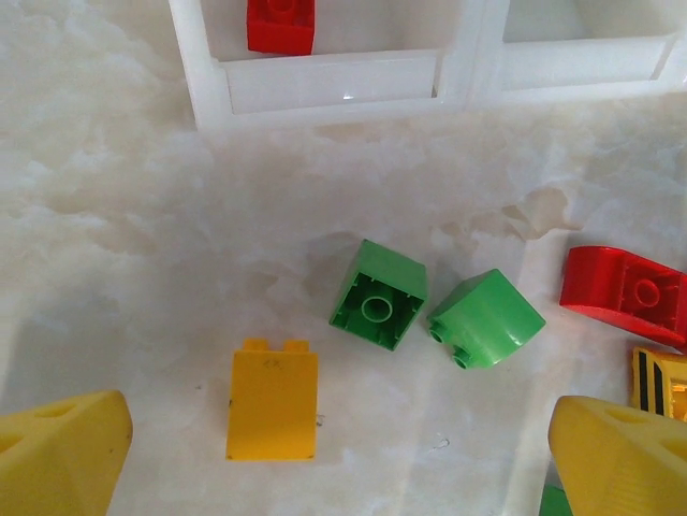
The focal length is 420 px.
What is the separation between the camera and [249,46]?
204 mm

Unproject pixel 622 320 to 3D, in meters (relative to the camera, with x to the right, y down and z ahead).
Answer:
(0.138, 0.029, 0.202)

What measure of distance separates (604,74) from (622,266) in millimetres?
93

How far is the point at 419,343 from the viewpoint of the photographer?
199mm

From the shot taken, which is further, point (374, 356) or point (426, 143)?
point (426, 143)

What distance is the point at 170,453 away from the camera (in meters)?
0.172

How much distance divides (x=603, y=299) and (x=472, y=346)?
69 millimetres

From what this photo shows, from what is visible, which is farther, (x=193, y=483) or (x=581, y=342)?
(x=581, y=342)

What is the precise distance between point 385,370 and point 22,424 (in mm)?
144

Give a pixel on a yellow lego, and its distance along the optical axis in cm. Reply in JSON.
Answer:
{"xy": [271, 401], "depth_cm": 15.2}

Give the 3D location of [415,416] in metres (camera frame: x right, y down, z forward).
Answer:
(0.036, 0.070, 0.191)

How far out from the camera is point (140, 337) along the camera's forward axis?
0.180 metres

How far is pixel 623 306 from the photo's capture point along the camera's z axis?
0.199 m

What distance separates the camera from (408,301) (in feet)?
0.591

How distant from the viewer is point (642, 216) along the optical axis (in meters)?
0.234

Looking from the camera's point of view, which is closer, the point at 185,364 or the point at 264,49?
the point at 185,364

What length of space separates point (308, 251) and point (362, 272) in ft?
0.131

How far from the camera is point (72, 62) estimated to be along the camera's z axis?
202 millimetres
